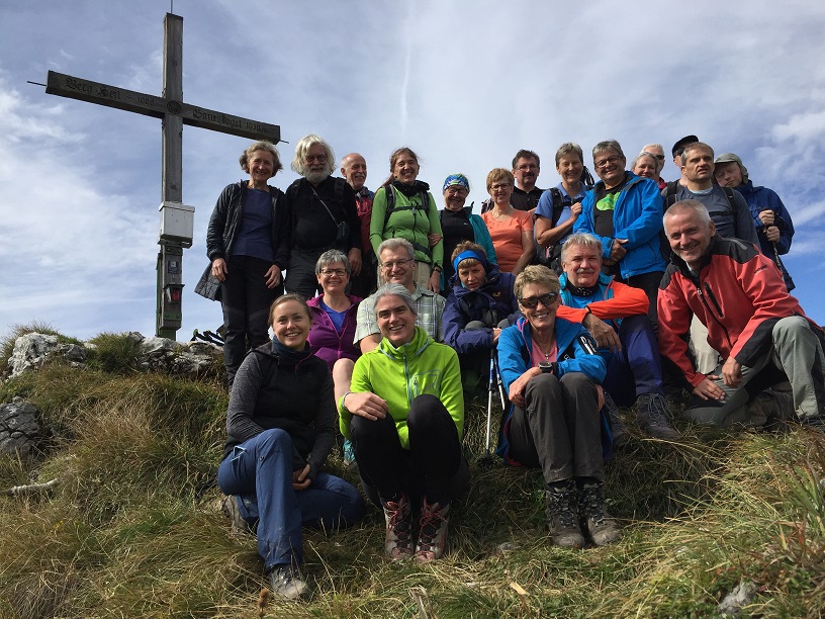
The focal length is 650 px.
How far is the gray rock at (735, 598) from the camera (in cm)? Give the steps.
Edge pixels: (721, 614), (754, 583)
True size ~ 17.6 cm
Apparent size = sqrt((754 - 721)**2 + (614 - 583)**2) = 45 px
Distance = focal length * true size / apparent size = 650 * 17.6 / 45 = 254.2 cm
